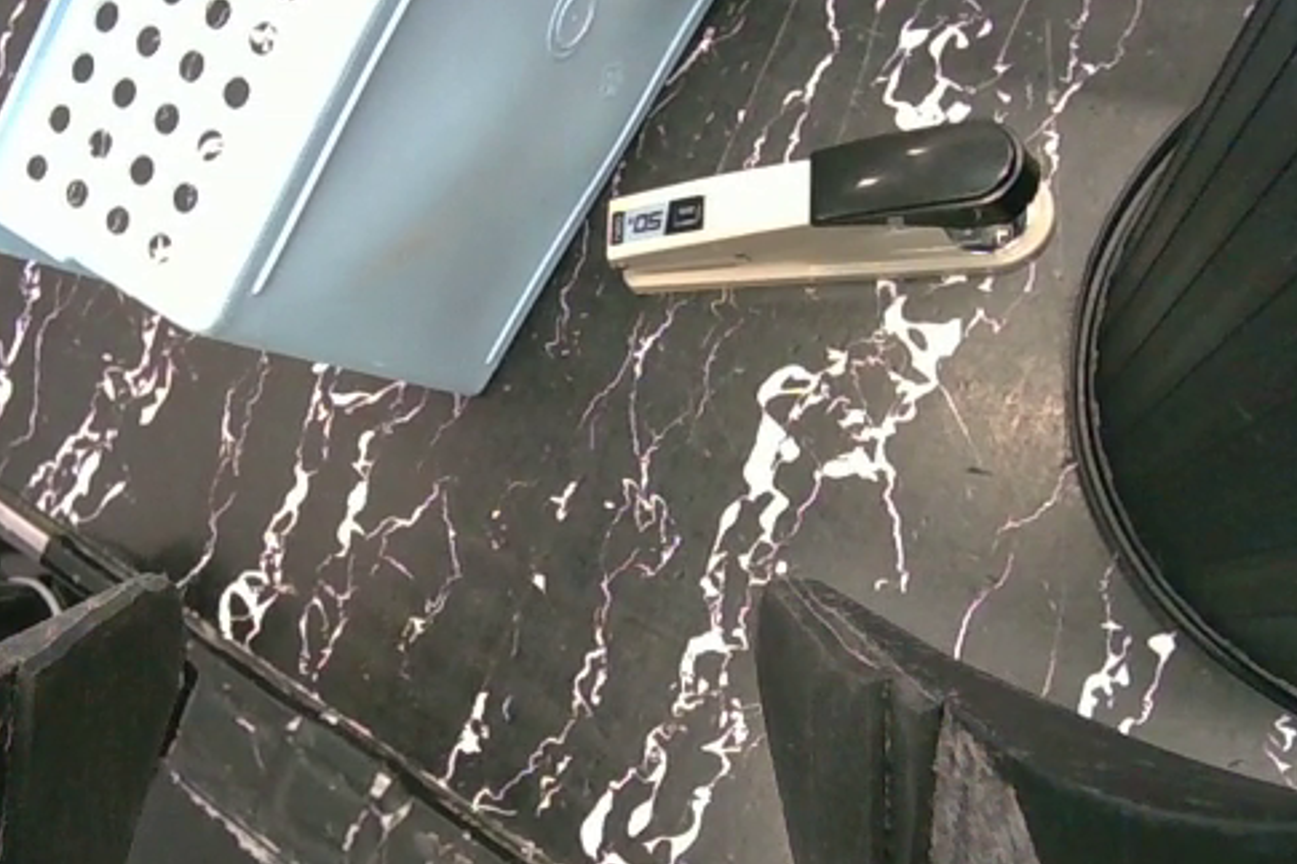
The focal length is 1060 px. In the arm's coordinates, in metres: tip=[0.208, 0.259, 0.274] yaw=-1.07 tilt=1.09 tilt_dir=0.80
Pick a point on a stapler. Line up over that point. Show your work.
Stapler: pixel (830, 207)
Where the gripper would land: (837, 608)
Offset right in the picture ≈ 0.014 m
Offset up in the picture ≈ 0.127 m
Picture right, in the arm's axes = (cos(yaw), sin(yaw)) = (cos(-1.07), sin(-1.07)) = (0.480, -0.877)
Picture up, in the arm's axes = (-sin(yaw), cos(yaw)) = (0.877, 0.480)
Move = offset right * picture right + offset up * picture up = 0.014 * (0.480, -0.877) + 0.127 * (0.877, 0.480) = (0.118, 0.049) m
Target = tip + move = (0.208, 0.259) + (0.118, 0.049) = (0.326, 0.308) m
Length of the move = sqrt(0.118^2 + 0.049^2) = 0.128 m
Lined up to begin with (within 0.02 m)? 0.128 >= 0.02, so no
